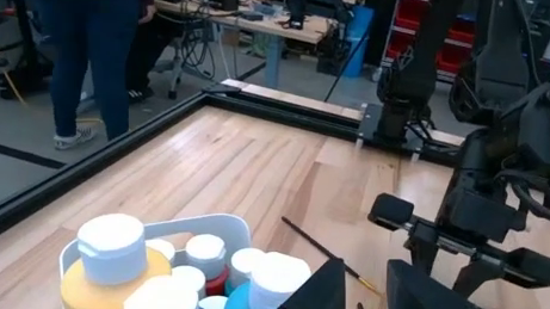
**For the yellow bottle at pixel (118, 263), what's the left/right correction for the gripper? I need it in mm. No need to be exact.**
106 left

**Tell me whether the jaws would still fall short of the yellow bottle at pixel (118, 263) once pushed 30 millimetres along their axis.**
Yes.

